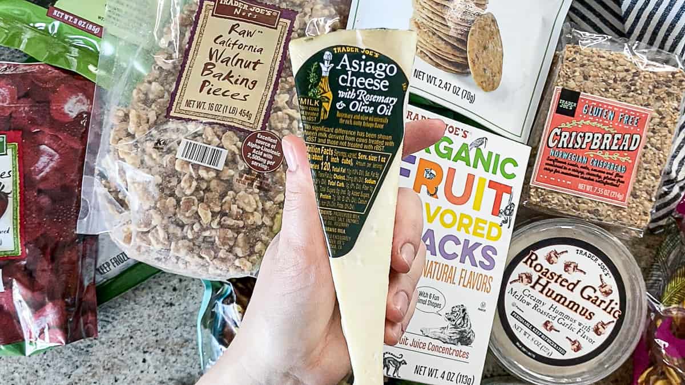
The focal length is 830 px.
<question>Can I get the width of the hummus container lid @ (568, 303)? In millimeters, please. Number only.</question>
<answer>105</answer>
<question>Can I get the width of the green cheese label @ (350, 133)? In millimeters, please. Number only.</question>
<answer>46</answer>
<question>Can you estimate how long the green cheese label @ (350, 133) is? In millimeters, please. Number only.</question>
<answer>99</answer>
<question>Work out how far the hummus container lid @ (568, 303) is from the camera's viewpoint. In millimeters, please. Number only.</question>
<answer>535</answer>
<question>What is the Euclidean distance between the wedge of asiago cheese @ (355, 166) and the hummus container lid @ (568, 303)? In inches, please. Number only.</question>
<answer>8</answer>
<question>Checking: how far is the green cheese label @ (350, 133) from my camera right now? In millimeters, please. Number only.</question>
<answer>395</answer>
